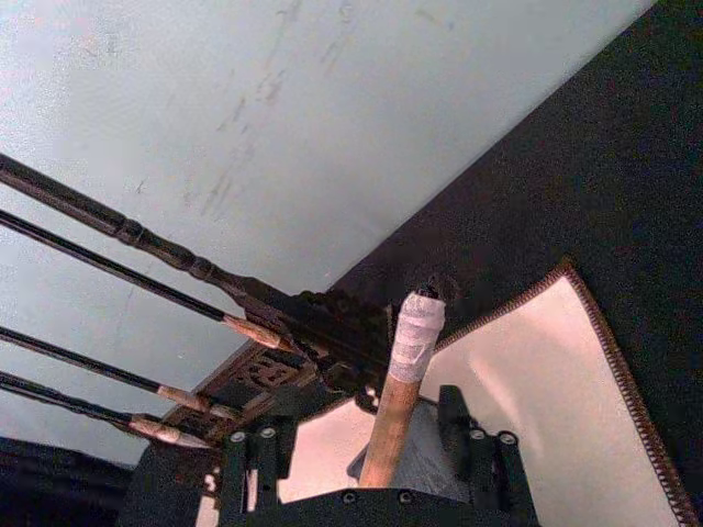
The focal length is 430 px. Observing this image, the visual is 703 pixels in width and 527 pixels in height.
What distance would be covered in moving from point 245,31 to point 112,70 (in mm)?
110

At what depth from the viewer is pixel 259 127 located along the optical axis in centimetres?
35.5

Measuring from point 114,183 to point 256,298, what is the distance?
0.800 ft

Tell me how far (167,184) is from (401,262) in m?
0.228

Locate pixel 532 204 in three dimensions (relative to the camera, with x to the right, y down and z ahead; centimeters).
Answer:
(12.1, -3.9, 28.4)

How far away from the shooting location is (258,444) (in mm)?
138

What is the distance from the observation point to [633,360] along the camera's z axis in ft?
0.621

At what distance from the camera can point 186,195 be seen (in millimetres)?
409

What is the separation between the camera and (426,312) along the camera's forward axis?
0.156m

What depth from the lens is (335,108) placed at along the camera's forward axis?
13.41 inches

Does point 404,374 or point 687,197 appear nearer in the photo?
point 404,374

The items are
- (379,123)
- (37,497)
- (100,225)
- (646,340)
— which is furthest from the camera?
(37,497)

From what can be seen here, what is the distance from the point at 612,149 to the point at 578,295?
0.094 meters

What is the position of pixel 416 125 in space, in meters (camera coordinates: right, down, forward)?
(0.055, -0.112, 0.349)

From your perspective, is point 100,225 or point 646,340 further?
point 100,225

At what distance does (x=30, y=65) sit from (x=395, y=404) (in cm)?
36.8

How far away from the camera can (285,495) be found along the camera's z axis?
368mm

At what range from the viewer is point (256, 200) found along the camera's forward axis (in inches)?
16.16

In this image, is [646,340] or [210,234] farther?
[210,234]

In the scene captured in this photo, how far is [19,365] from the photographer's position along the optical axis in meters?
0.660

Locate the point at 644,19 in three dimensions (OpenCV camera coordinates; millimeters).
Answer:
(187, -155, 272)

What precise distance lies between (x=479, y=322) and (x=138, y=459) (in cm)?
95.3

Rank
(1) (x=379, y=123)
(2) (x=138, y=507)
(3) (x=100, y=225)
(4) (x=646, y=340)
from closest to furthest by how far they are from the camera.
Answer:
(4) (x=646, y=340) → (3) (x=100, y=225) → (1) (x=379, y=123) → (2) (x=138, y=507)
